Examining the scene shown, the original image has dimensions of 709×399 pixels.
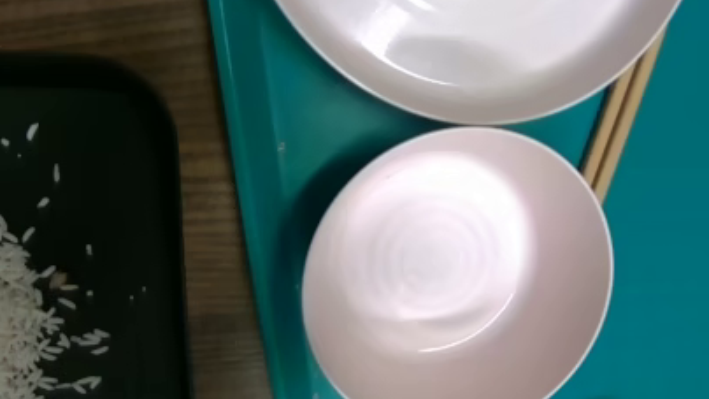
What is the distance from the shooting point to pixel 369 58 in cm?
22.5

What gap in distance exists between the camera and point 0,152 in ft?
0.719

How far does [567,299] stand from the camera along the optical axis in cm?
22.6

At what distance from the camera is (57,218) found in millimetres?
226

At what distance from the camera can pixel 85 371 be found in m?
0.237

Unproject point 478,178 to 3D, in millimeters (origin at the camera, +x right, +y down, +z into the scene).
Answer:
(51, -9, 234)

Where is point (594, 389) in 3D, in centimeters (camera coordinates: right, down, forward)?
(12.3, 9.7, 27.7)

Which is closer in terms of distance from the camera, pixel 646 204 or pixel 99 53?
pixel 99 53

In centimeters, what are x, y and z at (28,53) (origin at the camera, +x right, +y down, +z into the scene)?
(-11.5, -5.1, 21.7)

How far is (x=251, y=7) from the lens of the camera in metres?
0.222

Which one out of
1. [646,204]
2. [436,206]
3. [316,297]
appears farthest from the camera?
[646,204]

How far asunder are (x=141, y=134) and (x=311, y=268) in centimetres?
8.2

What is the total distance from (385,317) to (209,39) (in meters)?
0.130

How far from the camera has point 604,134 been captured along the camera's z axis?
0.802 feet

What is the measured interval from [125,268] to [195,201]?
0.038m

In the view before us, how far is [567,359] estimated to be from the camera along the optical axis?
0.219 meters

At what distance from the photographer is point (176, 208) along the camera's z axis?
23.0cm

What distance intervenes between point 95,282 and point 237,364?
66mm

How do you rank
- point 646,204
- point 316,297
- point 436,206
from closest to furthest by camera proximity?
1. point 316,297
2. point 436,206
3. point 646,204

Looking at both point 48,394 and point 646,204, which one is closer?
point 48,394

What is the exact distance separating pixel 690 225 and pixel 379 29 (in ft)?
0.591

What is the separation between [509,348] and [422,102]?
0.367 feet

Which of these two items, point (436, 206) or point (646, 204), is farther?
point (646, 204)
